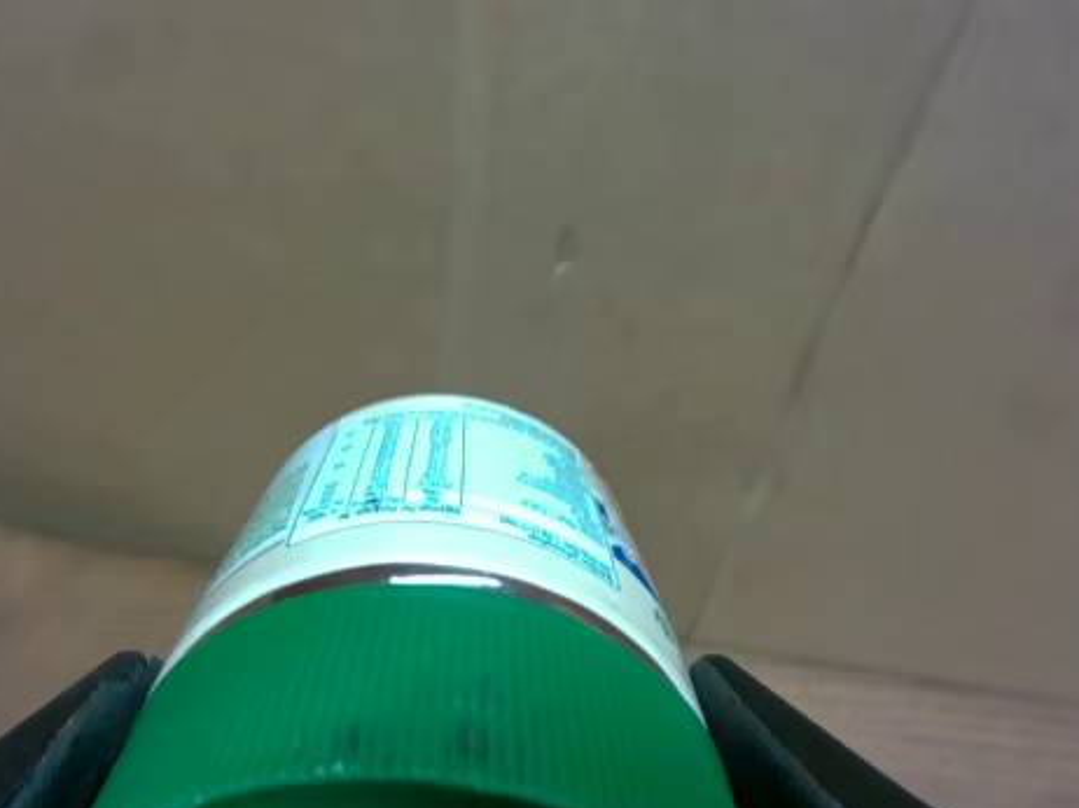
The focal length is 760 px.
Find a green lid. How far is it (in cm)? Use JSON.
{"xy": [421, 711], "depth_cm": 6.6}
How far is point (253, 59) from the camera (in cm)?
25.2
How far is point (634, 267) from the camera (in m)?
0.272
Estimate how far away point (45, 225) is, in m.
0.318
